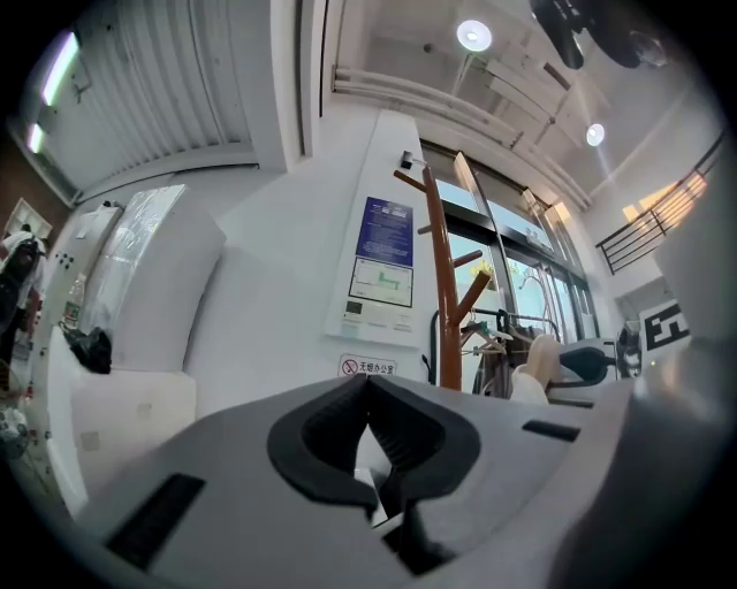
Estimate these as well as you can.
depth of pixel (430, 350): 733 mm
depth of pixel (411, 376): 700 mm
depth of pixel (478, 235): 1652 mm
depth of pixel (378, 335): 717 mm
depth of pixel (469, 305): 219 mm
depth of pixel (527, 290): 1559 mm
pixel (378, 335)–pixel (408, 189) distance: 1049 mm
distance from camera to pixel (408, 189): 1132 mm
